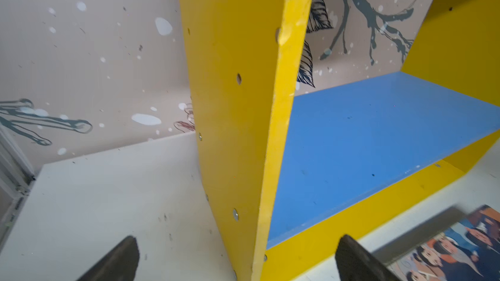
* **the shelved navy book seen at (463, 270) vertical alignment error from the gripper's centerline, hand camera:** 17.8 centimetres down
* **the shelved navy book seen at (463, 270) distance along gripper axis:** 9.0 centimetres
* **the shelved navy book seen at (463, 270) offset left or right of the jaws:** 29.2 centimetres to the right
